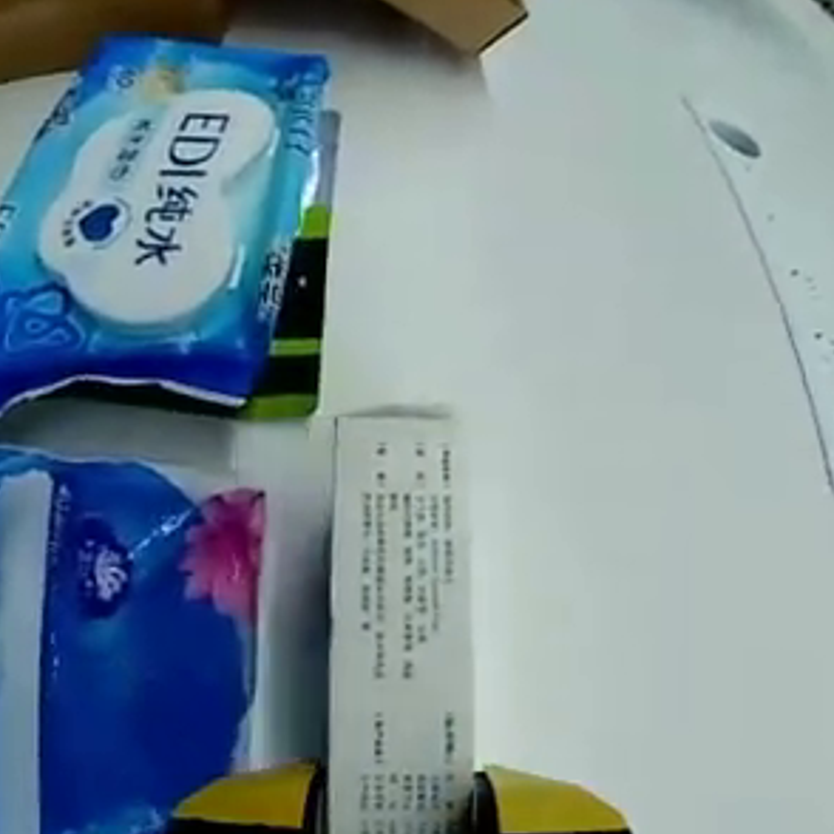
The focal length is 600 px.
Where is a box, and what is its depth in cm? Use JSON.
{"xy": [401, 665], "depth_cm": 11.2}
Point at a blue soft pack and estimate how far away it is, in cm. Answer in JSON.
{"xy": [134, 253], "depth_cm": 16.4}
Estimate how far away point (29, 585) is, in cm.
10.0
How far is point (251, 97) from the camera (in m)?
0.19
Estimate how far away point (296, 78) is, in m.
0.20
